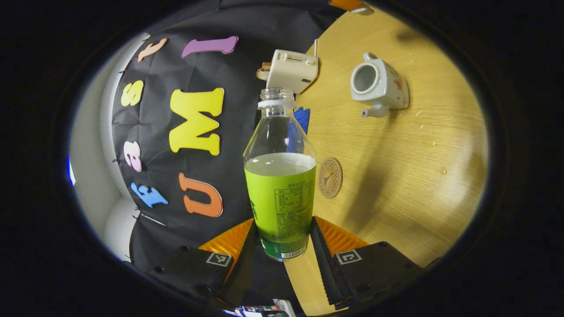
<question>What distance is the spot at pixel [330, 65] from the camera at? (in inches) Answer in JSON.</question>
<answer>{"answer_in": 11.7}</answer>
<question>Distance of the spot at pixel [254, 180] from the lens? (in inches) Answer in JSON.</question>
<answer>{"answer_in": 3.9}</answer>
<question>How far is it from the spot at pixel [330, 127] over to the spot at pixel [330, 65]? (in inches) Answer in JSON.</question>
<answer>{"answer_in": 8.8}</answer>
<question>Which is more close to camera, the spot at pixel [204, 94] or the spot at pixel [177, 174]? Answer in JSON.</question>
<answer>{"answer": "spot at pixel [204, 94]"}</answer>
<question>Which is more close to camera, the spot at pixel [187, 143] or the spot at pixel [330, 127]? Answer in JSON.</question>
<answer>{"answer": "spot at pixel [330, 127]"}</answer>
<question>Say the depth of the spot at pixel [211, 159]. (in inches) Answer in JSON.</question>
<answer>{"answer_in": 24.0}</answer>
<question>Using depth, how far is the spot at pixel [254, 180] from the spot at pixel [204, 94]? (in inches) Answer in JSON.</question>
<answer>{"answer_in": 24.7}</answer>
